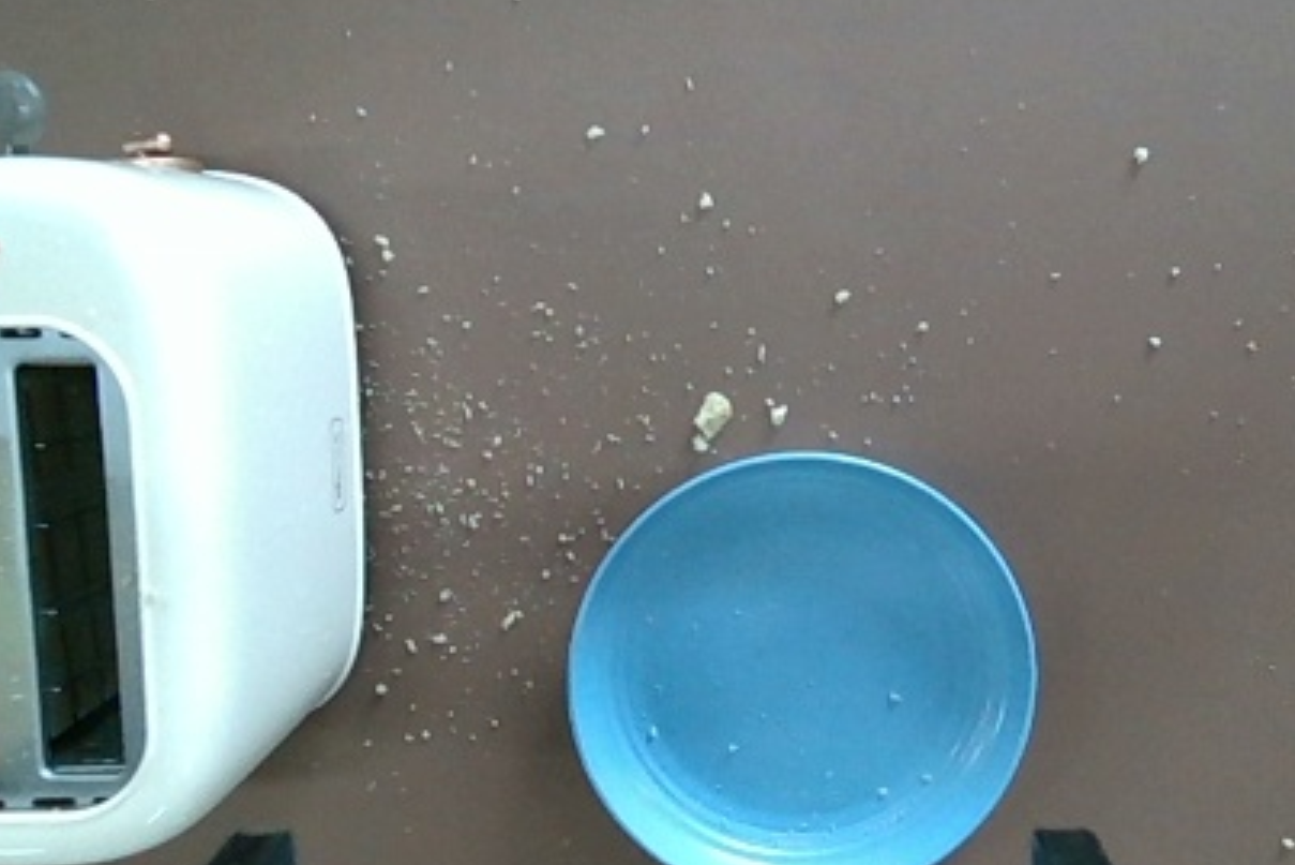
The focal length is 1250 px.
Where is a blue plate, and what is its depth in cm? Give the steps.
Position in the image: (804, 647)
Opposite edges: (639, 842), (966, 515)
Apparent size = sqrt((966 - 639)^2 + (842 - 515)^2) = 462 px
Actual size ≈ 19.7 cm
Distance from the camera = focal length * actual size / apparent size = 1250 * 19.7 / 462 = 53.3 cm
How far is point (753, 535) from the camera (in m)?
0.53
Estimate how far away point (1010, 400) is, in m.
0.54
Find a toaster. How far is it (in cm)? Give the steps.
Position in the image: (133, 323)
Opposite edges: (50, 158), (108, 856)
Apparent size = sqrt((108 - 50)^2 + (856 - 158)^2) = 700 px
Actual size ≈ 21.4 cm
Distance from the camera = focal length * actual size / apparent size = 1250 * 21.4 / 700 = 38.2 cm
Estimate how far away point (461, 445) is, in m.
0.53
